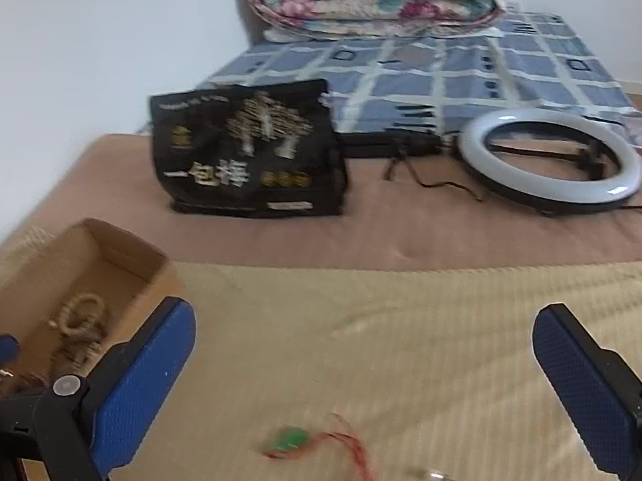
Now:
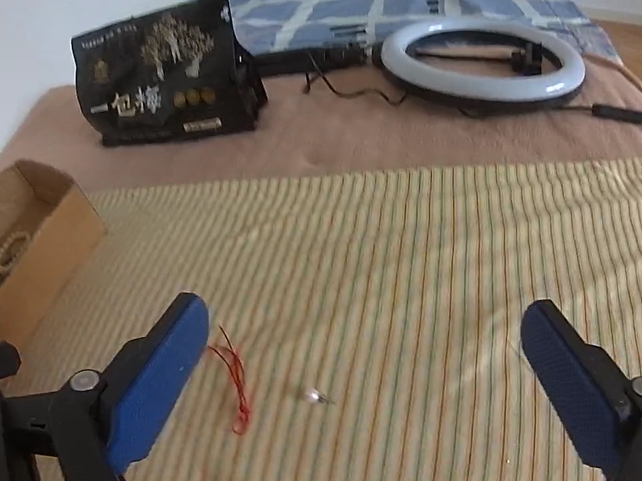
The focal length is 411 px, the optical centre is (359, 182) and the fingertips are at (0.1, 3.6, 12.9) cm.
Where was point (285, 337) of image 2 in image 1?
[403, 425]
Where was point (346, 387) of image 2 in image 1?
[462, 468]
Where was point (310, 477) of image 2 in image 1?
out of view
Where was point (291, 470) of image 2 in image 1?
out of view
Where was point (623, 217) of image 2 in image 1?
out of view
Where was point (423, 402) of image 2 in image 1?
[527, 476]
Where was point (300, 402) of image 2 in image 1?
out of view
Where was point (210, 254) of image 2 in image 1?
[317, 342]
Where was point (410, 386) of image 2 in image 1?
[516, 463]
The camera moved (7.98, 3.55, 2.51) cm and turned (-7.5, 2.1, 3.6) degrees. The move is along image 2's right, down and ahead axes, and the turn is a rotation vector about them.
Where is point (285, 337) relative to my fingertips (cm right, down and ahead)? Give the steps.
Match in image 1: (403, 425)
Lens distortion: too large to triangulate
Estimated depth ≈ 25.1 cm
Right of the camera ≈ -4.8 cm
Down from the camera ≈ 10.1 cm
Offset = (right, down, depth) − fingertips = (-4.8, 10.1, 25.1) − (0.1, 3.6, 12.9) = (-4.9, 6.5, 12.2) cm
Between the fingers? no
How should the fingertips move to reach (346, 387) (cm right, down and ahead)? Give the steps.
Match in image 1: (462, 468)
Lens distortion: too large to triangulate
Estimated depth ≈ 22.2 cm
Right of the camera ≈ -0.8 cm
Down from the camera ≈ 12.2 cm
Offset = (right, down, depth) − fingertips = (-0.8, 12.2, 22.2) − (0.1, 3.6, 12.9) = (-0.9, 8.6, 9.3) cm
Between the fingers? no
